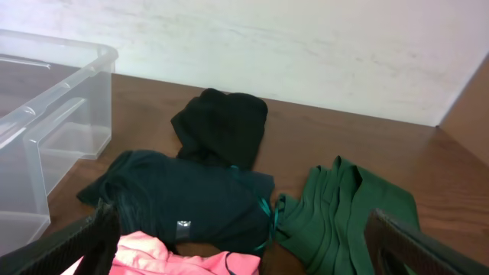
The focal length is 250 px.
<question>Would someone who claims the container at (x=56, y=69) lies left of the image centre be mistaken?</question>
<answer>no</answer>
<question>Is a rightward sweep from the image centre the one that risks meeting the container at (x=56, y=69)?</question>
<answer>no</answer>
